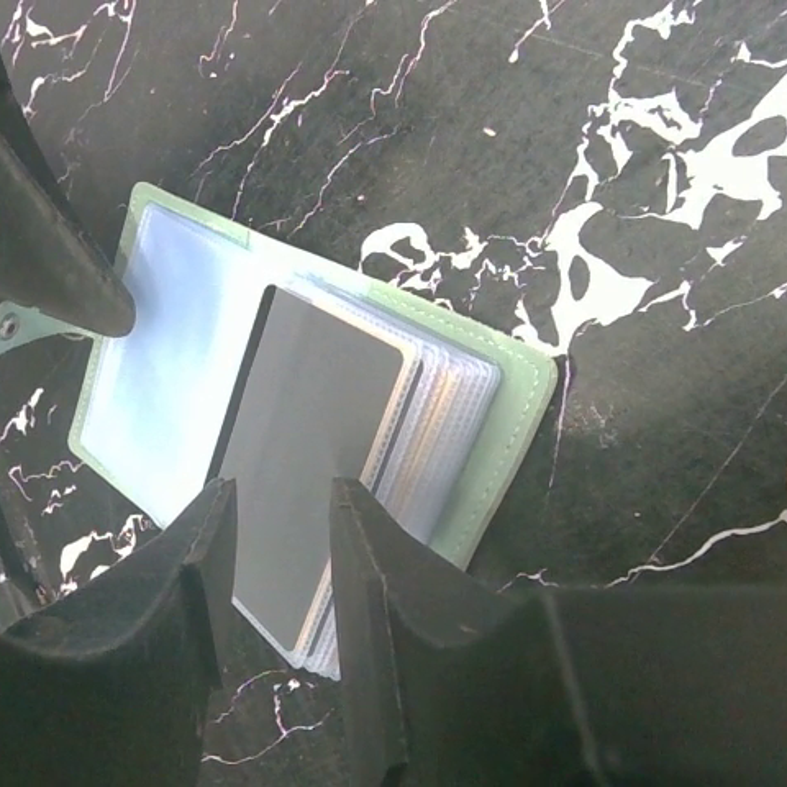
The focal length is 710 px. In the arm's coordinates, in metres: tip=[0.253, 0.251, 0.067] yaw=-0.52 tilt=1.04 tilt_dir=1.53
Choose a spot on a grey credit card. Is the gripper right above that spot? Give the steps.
Grey credit card: pixel (322, 384)
Where the gripper would land: (406, 470)
Gap right in the picture: about -0.011 m
Gap up in the picture: about 0.024 m
Picture right, in the arm's axes = (cos(yaw), sin(yaw)) = (cos(-0.52), sin(-0.52)) = (0.868, -0.497)
Picture up, in the arm's axes = (-sin(yaw), cos(yaw)) = (0.497, 0.868)
Move = gap right * picture right + gap up * picture up = -0.011 * (0.868, -0.497) + 0.024 * (0.497, 0.868) = (0.002, 0.026) m
New position = tip + move = (0.253, 0.251) + (0.002, 0.026) = (0.255, 0.277) m
Distance to move = sqrt(0.002^2 + 0.026^2) = 0.026 m
Lined up (within 0.02 m)? 0.026 >= 0.02, so no
